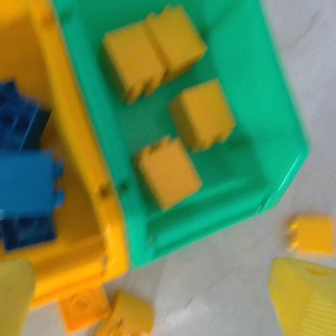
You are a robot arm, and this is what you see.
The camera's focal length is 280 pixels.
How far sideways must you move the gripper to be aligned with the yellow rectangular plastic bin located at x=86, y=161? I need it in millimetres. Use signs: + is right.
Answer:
-31
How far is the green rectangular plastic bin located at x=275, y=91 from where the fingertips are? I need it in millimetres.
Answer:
134
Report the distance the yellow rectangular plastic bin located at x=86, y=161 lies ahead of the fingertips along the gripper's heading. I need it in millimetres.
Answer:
53
